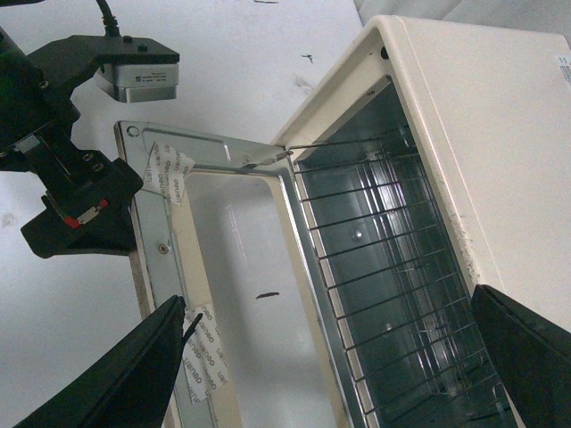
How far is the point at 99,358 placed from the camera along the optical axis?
0.073m

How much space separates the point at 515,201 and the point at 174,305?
0.687 ft

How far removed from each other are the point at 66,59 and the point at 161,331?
167 mm

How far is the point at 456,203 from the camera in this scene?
0.192 metres

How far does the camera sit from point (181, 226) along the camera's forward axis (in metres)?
0.225

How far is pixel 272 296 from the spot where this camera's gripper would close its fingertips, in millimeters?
246

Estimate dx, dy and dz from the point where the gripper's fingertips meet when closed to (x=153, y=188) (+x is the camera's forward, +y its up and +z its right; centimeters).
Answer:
(11.6, 4.1, -8.9)

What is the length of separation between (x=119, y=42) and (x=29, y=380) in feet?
0.811

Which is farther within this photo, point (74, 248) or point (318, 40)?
point (318, 40)

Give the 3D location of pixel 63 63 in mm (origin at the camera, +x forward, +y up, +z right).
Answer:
(179, 79, -113)

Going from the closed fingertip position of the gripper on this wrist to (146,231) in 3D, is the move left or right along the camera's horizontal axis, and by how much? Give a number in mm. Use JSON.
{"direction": "left", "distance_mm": 89}

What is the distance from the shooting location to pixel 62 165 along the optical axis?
186 mm

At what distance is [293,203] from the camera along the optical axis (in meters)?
0.330

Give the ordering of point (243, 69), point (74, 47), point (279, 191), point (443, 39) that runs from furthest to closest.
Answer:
point (243, 69), point (279, 191), point (443, 39), point (74, 47)

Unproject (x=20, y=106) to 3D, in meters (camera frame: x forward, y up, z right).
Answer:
(0.163, 0.052, -0.123)

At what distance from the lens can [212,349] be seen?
216 millimetres

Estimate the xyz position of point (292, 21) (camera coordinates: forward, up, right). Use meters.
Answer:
(0.480, 0.267, 0.009)

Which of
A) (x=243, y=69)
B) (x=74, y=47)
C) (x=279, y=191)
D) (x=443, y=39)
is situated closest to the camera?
(x=74, y=47)

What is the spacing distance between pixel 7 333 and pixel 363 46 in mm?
326

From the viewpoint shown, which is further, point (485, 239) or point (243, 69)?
point (243, 69)

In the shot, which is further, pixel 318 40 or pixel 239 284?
pixel 318 40

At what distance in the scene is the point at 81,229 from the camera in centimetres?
19.3

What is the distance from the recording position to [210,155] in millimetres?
266

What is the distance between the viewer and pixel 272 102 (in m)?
0.423

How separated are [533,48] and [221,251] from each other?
1.014ft

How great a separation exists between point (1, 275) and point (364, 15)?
0.580 metres

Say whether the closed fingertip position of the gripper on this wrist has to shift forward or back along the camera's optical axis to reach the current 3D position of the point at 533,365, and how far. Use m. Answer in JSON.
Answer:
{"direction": "back", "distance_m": 0.024}
